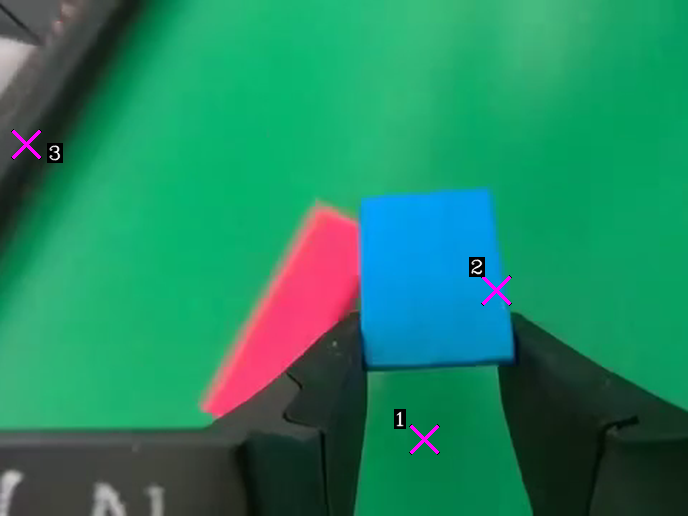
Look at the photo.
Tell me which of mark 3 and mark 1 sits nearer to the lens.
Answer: Mark 1.
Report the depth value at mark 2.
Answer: ~0.087 m.
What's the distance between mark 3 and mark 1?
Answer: ~0.188 m.
